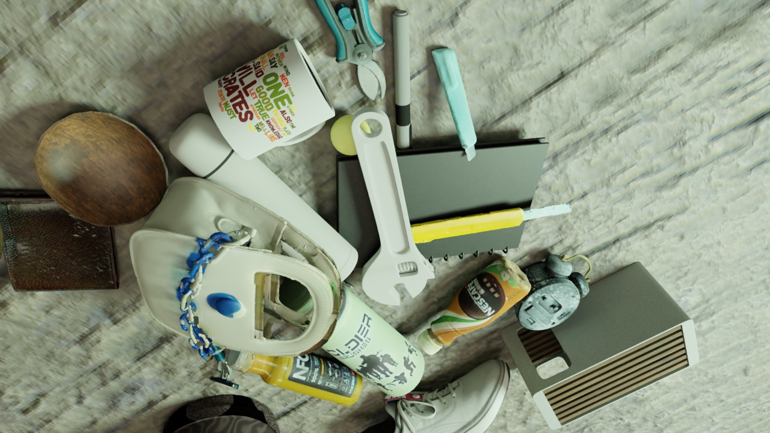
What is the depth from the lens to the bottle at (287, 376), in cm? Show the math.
Edge pixels: (228, 352), (361, 388)
Actual size across the line of sight ≈ 18.4 cm
Apparent size = √((361 − 228)² + (388 − 352)²) = 138 px
Focal length ≈ 550 px
Distance = focal length × actual size ÷ apparent size = 550 × 18.4 ÷ 138 = 73.3 cm
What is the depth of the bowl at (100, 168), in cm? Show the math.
Edge pixels: (34, 166), (166, 167)
Actual size across the line of sight ≈ 12.4 cm
Apparent size = √((166 − 34)² + (167 − 166)²) = 132 px
Distance = focal length × actual size ÷ apparent size = 550 × 12.4 ÷ 132 = 51.7 cm
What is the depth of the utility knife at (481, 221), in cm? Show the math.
Edge pixels: (412, 235), (571, 207)
Actual size across the line of sight ≈ 18.7 cm
Apparent size = √((571 − 412)² + (235 − 207)²) = 161 px
Distance = focal length × actual size ÷ apparent size = 550 × 18.7 ÷ 161 = 63.9 cm
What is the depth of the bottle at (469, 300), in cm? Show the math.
Edge pixels: (420, 349), (521, 269)
Actual size across the line of sight ≈ 17.0 cm
Apparent size = √((521 − 420)² + (349 − 269)²) = 129 px
Distance = focal length × actual size ÷ apparent size = 550 × 17.0 ÷ 129 = 72.5 cm
